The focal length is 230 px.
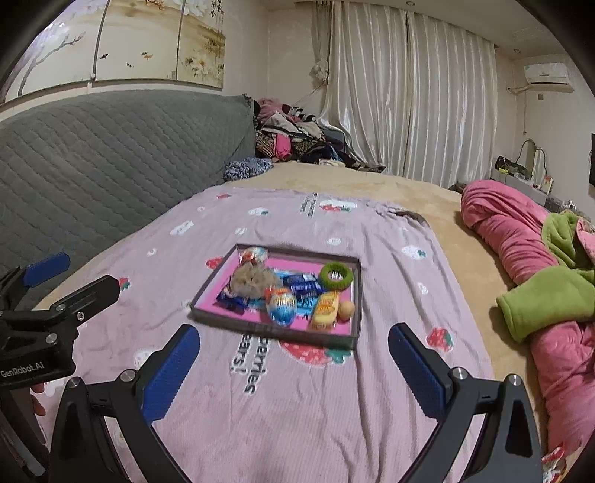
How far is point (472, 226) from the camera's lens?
0.715m

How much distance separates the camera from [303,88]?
7.016ft

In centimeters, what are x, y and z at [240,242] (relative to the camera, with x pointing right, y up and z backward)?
(-15.0, 4.8, -61.4)

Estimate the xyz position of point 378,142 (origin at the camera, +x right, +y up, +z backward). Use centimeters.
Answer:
(94.8, 133.7, -224.1)

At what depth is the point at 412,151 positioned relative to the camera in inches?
85.93

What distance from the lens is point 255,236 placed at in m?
0.638

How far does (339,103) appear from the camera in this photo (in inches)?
81.66

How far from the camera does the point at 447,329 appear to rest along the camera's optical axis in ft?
1.157

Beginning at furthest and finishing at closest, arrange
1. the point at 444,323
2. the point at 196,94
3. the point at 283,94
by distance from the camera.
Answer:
1. the point at 283,94
2. the point at 196,94
3. the point at 444,323

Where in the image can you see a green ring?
[335,275]

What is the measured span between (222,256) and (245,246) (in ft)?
0.217

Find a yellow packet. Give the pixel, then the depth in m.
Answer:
(325, 307), 0.386 m

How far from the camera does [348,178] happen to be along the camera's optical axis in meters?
1.291

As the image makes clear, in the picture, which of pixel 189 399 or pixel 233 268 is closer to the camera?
pixel 189 399

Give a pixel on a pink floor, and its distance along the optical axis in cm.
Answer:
[208, 297], 44.1 cm

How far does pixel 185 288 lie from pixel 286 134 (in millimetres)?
1738

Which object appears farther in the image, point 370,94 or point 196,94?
point 370,94

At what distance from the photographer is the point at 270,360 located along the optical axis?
1.084 ft

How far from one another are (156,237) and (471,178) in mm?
3246

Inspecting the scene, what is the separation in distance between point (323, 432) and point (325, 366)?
4.35 inches

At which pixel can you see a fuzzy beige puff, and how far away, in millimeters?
(251, 281), 414 millimeters
